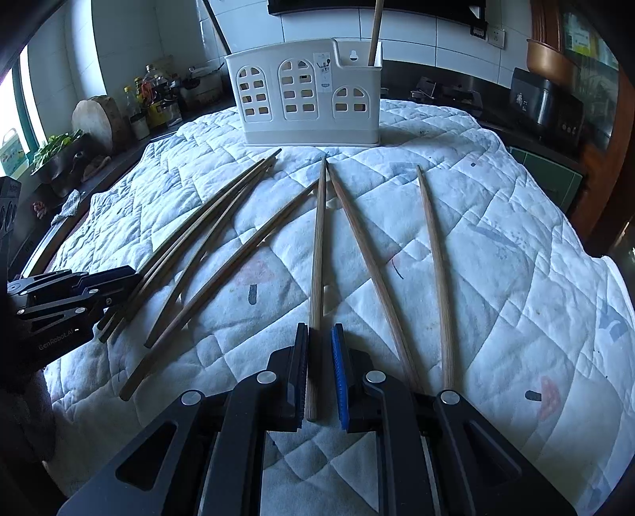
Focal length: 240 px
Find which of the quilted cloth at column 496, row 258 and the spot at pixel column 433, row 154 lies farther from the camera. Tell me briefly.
The spot at pixel column 433, row 154 is farther.
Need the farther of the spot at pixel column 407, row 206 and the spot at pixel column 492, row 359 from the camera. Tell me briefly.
That's the spot at pixel column 407, row 206.
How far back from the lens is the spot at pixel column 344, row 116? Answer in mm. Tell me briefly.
I'd estimate 252 millimetres.
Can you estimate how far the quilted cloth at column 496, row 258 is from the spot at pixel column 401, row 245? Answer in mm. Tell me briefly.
About 80 millimetres apart.
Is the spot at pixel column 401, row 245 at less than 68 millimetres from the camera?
no
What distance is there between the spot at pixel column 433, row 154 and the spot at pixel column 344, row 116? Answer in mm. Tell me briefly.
Estimated: 121 millimetres.
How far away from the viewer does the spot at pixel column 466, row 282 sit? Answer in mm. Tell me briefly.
About 141 millimetres from the camera.
